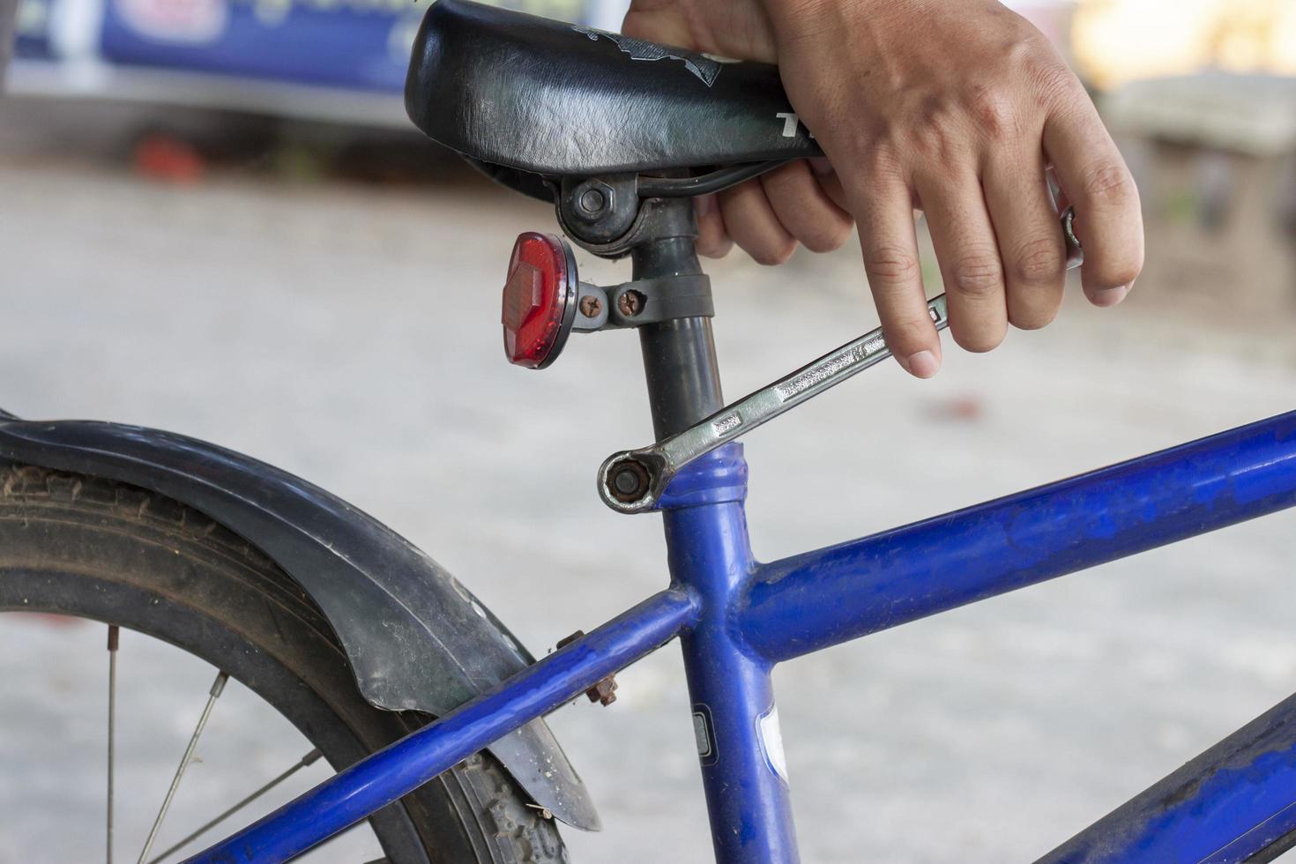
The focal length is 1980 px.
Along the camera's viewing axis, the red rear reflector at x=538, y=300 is 0.72 metres out.
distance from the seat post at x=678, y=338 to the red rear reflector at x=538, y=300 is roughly 0.06 metres
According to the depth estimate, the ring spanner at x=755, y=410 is 0.71 metres from the camera.
